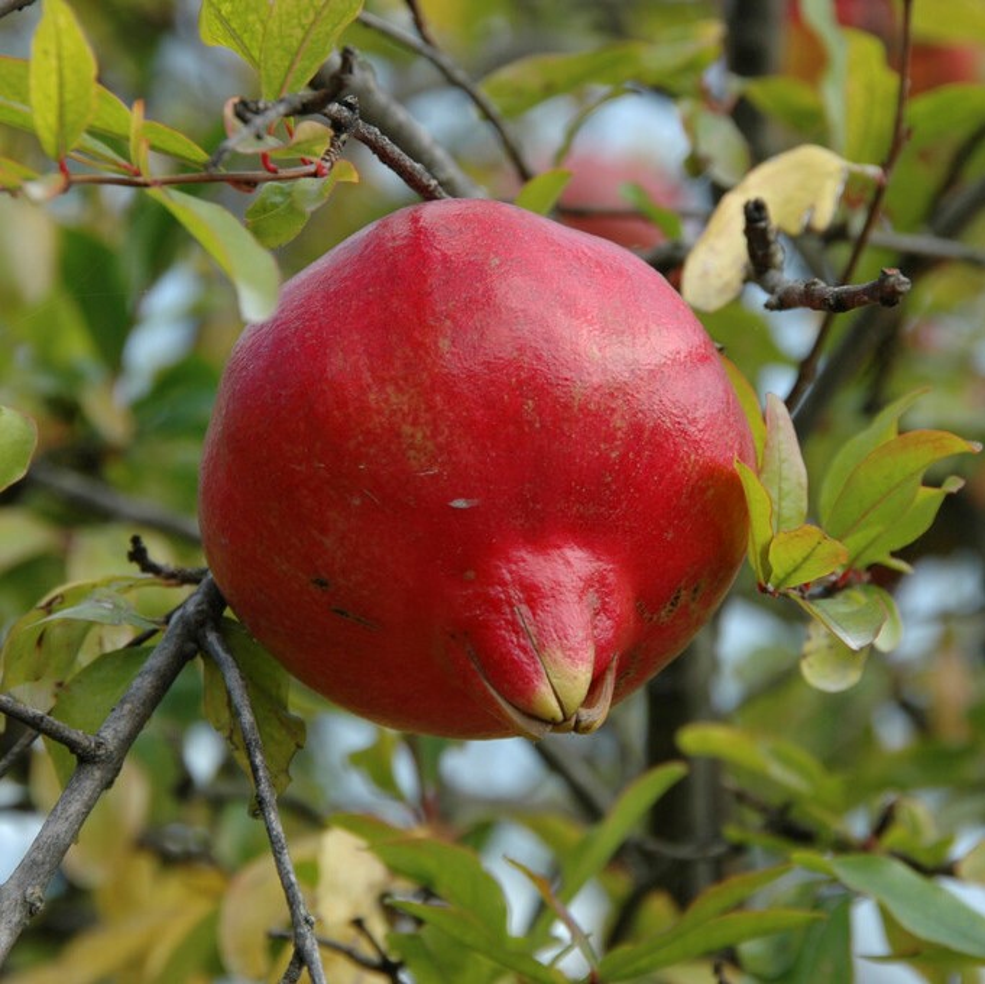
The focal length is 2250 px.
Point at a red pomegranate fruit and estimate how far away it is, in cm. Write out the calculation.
Position in the image: (473, 473)
Edge pixels: (204, 482), (751, 460)
Span in pixels = √((751 - 204)² + (482 - 460)²) = 547 px
True span ≈ 8.6 cm
Distance from the camera = focal length · true span / span in pixels = 2250 · 8.6 / 547 = 35.4 cm
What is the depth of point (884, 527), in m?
0.39
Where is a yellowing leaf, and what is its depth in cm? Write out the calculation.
Position in the image: (790, 211)
Edge pixels: (681, 293), (836, 154)
Span in pixels = √((836 - 681)² + (293 - 154)²) = 208 px
True span ≈ 4.2 cm
Distance from the camera = focal length · true span / span in pixels = 2250 · 4.2 / 208 = 45.4 cm
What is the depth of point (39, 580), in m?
0.61
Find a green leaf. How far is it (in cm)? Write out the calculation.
Position in the image: (606, 67)
Edge pixels: (485, 90), (719, 44)
Span in pixels = √((719 - 485)² + (90 - 44)²) = 238 px
True span ≈ 5.9 cm
Distance from the camera = focal length · true span / span in pixels = 2250 · 5.9 / 238 = 55.8 cm
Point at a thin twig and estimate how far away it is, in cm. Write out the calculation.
Position in the image: (266, 805)
Edge pixels: (214, 622), (316, 981)
Span in pixels = √((316 - 214)² + (981 - 622)²) = 373 px
True span ≈ 5.9 cm
Distance from the camera = focal length · true span / span in pixels = 2250 · 5.9 / 373 = 35.6 cm
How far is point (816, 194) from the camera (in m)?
0.46
